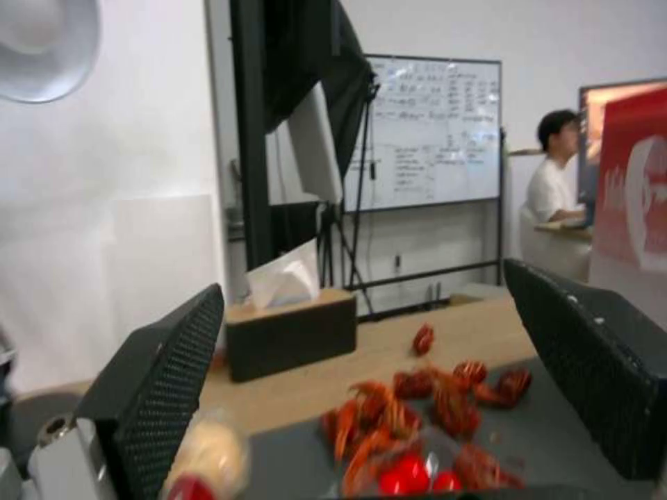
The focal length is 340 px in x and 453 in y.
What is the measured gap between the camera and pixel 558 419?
16.07 inches

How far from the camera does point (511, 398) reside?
435 mm

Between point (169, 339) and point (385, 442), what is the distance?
1.044 feet

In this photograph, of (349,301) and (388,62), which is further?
(388,62)

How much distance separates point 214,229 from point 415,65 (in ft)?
8.03

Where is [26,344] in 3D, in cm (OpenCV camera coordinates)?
(-49.3, 11.2, 54.4)

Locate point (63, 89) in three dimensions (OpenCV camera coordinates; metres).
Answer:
(-0.255, -0.116, 0.320)

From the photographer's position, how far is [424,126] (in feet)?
8.78

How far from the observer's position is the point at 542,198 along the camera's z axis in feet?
6.99

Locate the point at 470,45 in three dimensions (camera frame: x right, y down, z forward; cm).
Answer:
(116.2, -130.2, 282.4)

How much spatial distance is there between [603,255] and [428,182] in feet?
7.80

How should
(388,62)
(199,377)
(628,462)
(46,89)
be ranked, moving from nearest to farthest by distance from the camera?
1. (628,462)
2. (199,377)
3. (46,89)
4. (388,62)

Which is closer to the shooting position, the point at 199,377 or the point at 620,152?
the point at 199,377

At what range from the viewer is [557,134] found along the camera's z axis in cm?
215.0

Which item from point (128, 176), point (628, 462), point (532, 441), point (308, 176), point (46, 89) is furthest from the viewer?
point (308, 176)

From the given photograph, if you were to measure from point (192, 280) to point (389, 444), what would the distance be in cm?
37.9

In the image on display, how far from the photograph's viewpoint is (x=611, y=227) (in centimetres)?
43.5

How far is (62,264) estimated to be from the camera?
1.796 feet

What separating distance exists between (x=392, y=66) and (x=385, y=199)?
754mm

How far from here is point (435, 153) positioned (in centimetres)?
273.9

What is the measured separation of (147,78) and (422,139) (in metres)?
2.40

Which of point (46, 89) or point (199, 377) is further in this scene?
point (46, 89)

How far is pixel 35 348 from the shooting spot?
0.55 m
